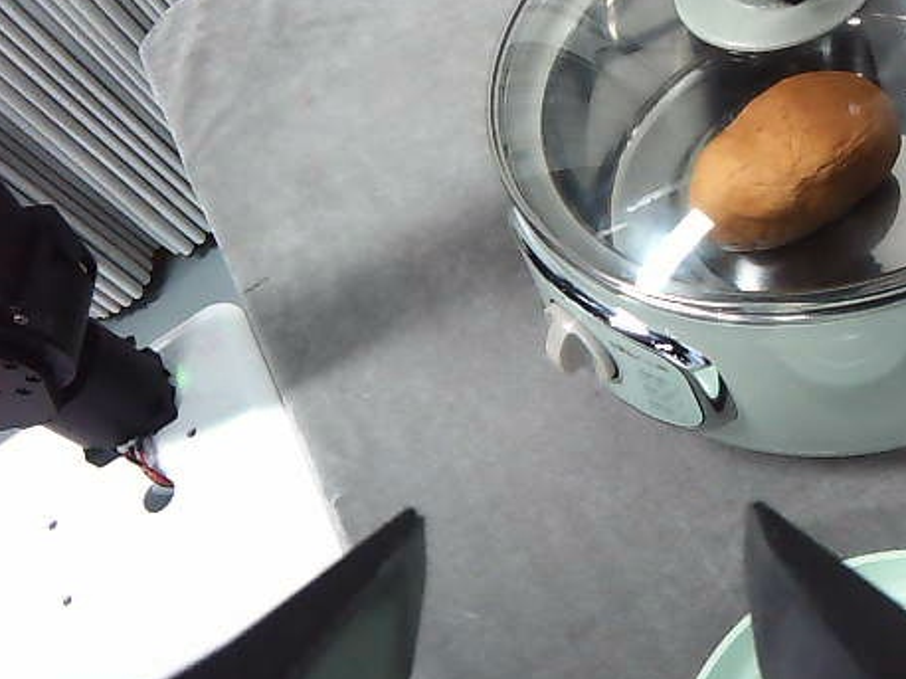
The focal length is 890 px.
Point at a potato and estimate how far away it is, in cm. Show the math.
Pixel: (796, 155)
Edge pixels: (710, 216), (886, 98)
Size in the image = sqrt((886 - 710)^2 + (216 - 98)^2) = 212 px
Physical size: about 8.4 cm
Depth = focal length * physical size / size in the image = 890 * 8.4 / 212 = 35.3 cm
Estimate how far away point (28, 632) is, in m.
0.479
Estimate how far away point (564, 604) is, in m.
0.397
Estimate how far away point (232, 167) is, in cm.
61.6
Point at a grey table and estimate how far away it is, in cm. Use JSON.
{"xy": [386, 204], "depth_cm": 55.3}
